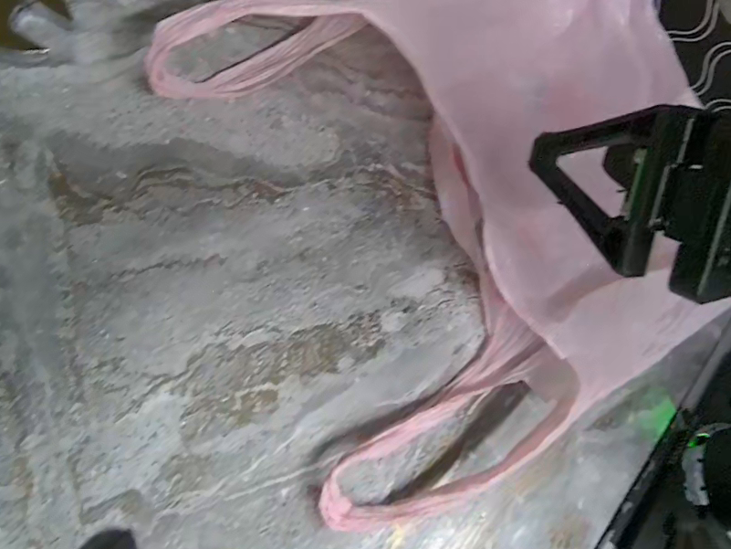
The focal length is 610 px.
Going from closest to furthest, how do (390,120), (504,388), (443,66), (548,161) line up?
(548,161) < (443,66) < (504,388) < (390,120)

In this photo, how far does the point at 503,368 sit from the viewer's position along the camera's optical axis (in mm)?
384

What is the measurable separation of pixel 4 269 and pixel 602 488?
1.170 ft

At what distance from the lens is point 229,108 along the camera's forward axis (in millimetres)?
371

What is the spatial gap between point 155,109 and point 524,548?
31.7 cm

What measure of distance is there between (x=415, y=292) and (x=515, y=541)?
0.146 metres

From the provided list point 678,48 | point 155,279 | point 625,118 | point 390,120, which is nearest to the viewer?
point 625,118

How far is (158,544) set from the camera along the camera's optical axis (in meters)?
0.301

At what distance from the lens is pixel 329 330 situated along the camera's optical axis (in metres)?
0.356

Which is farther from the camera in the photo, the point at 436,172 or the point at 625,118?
the point at 436,172

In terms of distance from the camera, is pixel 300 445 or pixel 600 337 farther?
pixel 600 337

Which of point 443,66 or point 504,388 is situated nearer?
point 443,66

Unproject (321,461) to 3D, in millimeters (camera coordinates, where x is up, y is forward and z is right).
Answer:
(-90, 335, -22)

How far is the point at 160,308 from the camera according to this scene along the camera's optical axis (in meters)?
0.328

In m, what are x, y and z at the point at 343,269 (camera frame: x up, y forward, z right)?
(0.005, 0.369, -0.012)

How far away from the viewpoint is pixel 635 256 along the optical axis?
24.0 centimetres

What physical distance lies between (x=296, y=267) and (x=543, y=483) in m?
0.193

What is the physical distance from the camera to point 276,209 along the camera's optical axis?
36.5cm

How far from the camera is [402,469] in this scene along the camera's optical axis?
0.349 meters

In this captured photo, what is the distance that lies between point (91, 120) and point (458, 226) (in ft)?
0.716

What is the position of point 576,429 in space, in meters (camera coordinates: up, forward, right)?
(-0.092, 0.395, 0.137)

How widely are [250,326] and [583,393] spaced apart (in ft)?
0.624

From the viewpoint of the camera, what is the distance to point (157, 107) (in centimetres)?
35.6
